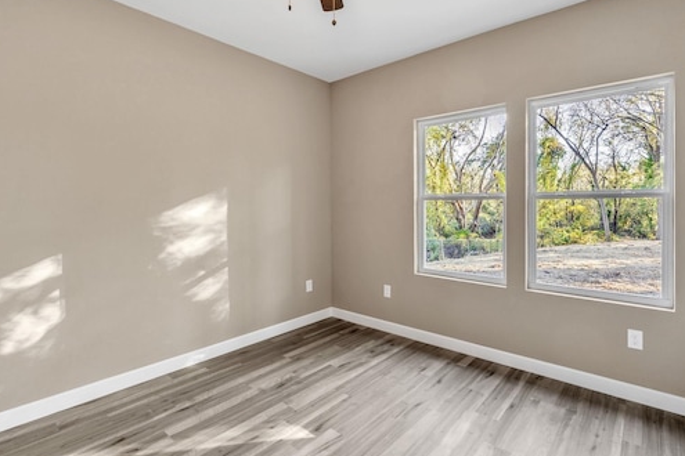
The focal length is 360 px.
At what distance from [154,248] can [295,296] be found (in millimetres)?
1499

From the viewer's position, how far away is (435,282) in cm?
337

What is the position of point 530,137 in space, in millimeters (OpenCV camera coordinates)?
(1495, -717, 2716)

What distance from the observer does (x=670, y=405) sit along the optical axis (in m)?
2.13

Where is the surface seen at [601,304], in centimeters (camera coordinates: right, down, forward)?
(182, 54, 239)

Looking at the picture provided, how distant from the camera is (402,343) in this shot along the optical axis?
136 inches

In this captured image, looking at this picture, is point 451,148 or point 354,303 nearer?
point 451,148

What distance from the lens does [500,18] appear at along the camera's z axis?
2660 millimetres

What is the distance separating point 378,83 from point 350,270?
2.04 m

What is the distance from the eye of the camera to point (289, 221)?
12.6 ft

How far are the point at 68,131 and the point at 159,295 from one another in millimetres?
1286

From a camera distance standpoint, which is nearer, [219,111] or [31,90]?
[31,90]

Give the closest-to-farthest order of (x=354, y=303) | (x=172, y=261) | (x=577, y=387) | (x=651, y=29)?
(x=651, y=29)
(x=577, y=387)
(x=172, y=261)
(x=354, y=303)

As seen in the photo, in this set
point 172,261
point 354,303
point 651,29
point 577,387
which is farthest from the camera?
point 354,303

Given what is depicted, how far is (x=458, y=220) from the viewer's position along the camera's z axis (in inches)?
129

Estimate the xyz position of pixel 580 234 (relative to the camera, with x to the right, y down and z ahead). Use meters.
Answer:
(1.77, 0.05, 2.53)

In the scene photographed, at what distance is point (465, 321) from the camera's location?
10.3ft

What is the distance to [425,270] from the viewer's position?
11.5 ft

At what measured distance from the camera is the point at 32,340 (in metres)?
2.42

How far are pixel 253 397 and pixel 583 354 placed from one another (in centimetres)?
236

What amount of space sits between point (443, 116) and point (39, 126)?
9.76 ft

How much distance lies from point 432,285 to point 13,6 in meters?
3.55

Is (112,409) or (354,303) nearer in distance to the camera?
(112,409)
